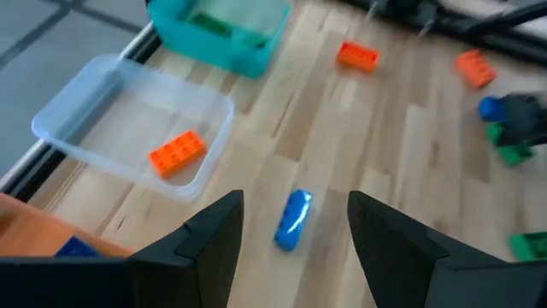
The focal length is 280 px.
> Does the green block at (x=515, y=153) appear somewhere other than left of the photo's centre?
yes
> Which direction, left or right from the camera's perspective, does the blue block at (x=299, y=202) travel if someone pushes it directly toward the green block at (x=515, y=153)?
right
